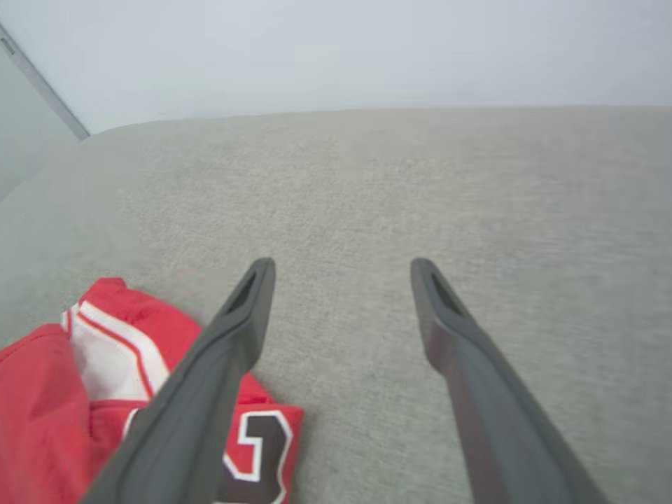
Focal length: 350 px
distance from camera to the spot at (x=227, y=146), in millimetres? That's 399 mm.
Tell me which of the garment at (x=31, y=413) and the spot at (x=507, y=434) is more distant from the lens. The garment at (x=31, y=413).
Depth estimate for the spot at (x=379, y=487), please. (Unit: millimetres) Around 151 mm.
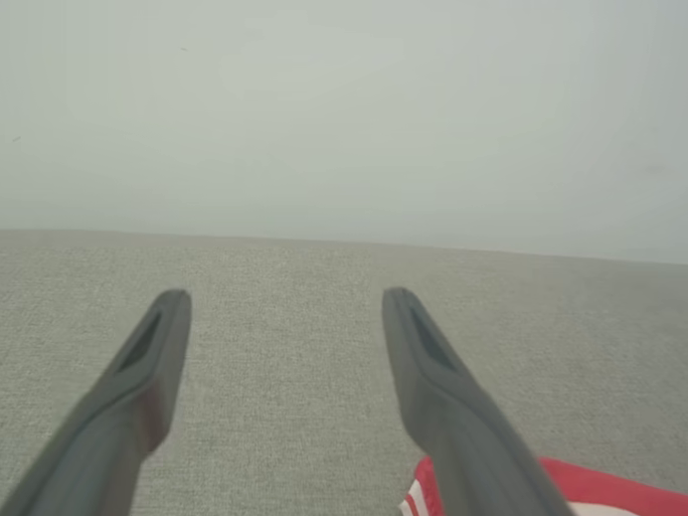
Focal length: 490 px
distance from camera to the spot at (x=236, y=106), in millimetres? That's 590 mm.
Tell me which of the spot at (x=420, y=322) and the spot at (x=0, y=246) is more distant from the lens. The spot at (x=0, y=246).
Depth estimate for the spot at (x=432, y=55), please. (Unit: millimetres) Around 595 mm.
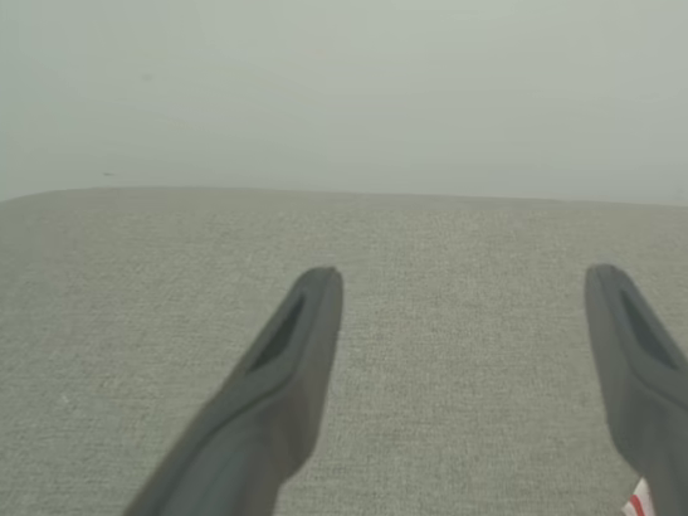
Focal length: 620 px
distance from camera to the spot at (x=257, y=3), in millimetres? That's 617 mm.
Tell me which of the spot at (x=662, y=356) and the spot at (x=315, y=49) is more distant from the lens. The spot at (x=315, y=49).
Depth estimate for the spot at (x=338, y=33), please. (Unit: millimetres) Around 616 mm.
